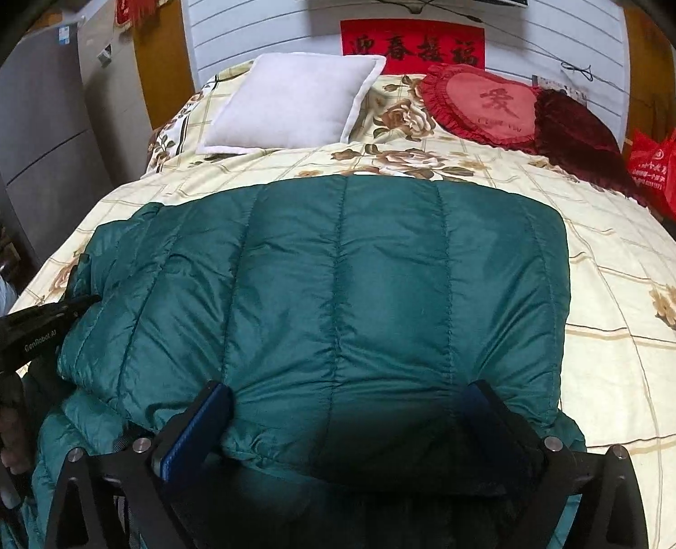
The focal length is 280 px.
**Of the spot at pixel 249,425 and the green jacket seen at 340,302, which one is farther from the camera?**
The green jacket seen at 340,302 is the farther one.

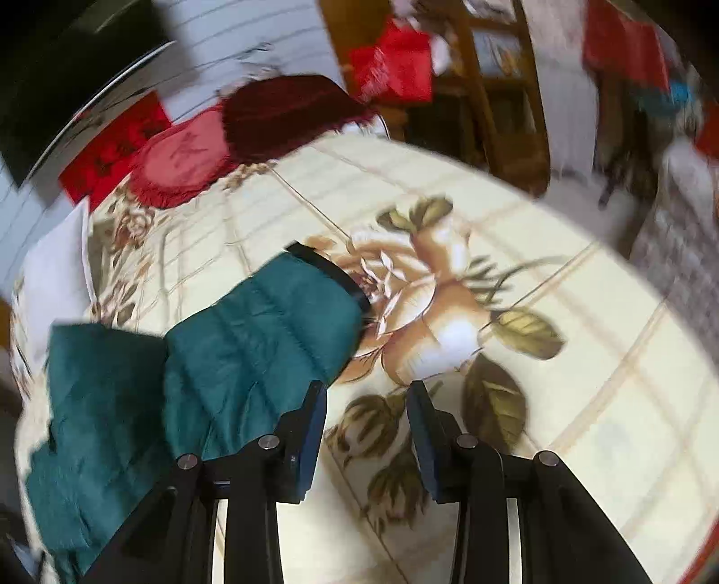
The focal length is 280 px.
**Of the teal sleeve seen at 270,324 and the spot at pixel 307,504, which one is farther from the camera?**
The teal sleeve seen at 270,324 is the farther one.

